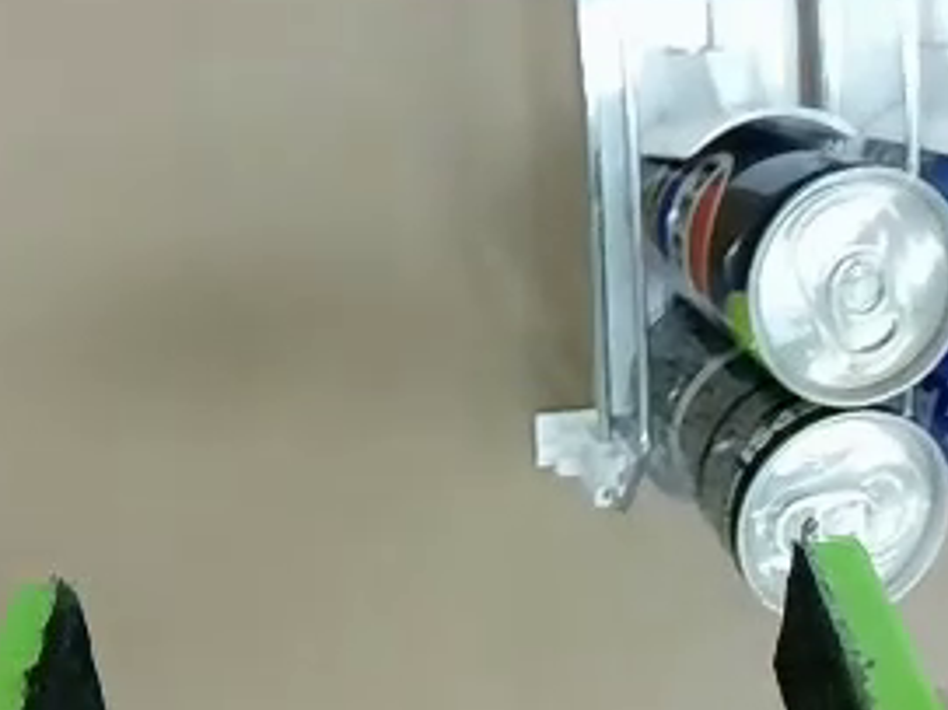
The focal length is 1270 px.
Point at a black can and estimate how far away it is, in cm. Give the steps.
Location: (827, 260)
Opposite edges: (730, 331), (879, 168)
Apparent size = √((879 - 730)² + (331 - 168)²) = 221 px
Actual size ≈ 4.8 cm
Distance = focal length · actual size / apparent size = 1270 · 4.8 / 221 = 27.6 cm
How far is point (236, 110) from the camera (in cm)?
37.3
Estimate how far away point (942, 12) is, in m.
0.364
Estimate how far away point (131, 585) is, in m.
0.399
